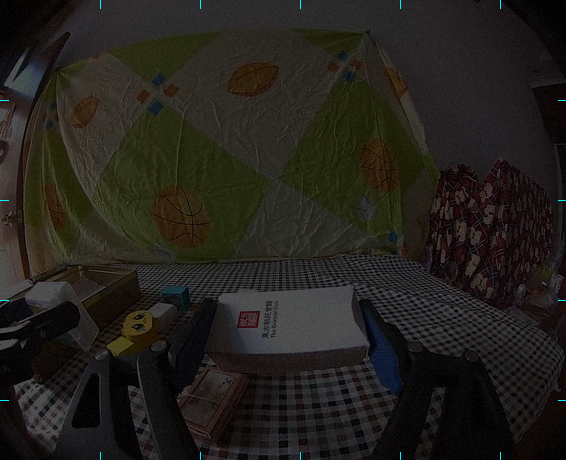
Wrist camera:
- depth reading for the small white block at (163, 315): 25 cm
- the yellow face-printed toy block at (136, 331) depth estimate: 18 cm
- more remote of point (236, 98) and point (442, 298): Point (236, 98)
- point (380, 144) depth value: 54 cm
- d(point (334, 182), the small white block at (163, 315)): 48 cm
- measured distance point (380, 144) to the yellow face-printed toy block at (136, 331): 68 cm
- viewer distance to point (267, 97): 48 cm
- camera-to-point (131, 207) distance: 46 cm
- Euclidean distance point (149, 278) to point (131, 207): 20 cm
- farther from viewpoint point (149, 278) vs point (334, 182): Point (334, 182)
